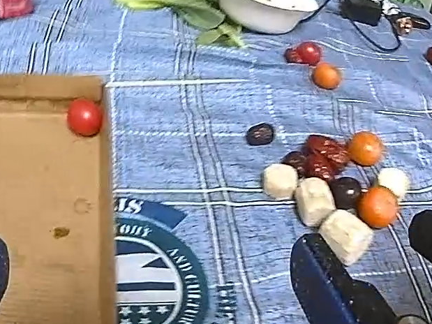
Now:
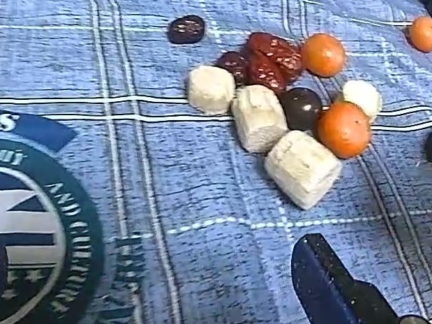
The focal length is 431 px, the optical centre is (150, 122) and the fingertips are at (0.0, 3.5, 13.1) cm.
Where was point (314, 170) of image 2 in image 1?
[353, 238]
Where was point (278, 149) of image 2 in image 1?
[327, 224]
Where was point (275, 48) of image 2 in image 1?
[327, 147]
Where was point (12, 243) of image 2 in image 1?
[146, 288]
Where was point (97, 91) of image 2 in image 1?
[198, 184]
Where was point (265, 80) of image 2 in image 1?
[319, 173]
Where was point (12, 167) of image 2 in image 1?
[141, 238]
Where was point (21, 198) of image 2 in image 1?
[150, 259]
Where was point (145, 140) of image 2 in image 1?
[234, 219]
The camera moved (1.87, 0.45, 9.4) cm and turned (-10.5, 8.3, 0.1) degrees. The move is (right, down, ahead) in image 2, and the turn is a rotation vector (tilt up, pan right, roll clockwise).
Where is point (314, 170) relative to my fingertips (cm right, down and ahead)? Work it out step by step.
Same point in image 1: (353, 238)
Lens distortion: too large to triangulate
Estimated depth ≈ 19.3 cm
Right of the camera ≈ 7.8 cm
Down from the camera ≈ 2.3 cm
Offset = (right, down, depth) - fingertips = (7.8, 2.3, 19.3) - (0.0, 3.5, 13.1) = (7.8, -1.2, 6.2) cm
Between the fingers? no
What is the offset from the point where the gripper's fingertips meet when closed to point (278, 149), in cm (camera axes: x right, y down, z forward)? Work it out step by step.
Same point in image 1: (327, 224)
Lens distortion: too large to triangulate
Estimated depth ≈ 20.6 cm
Right of the camera ≈ 6.3 cm
Down from the camera ≈ 1.4 cm
Offset = (right, down, depth) - fingertips = (6.3, 1.4, 20.6) - (0.0, 3.5, 13.1) = (6.3, -2.1, 7.5) cm
Between the fingers? no
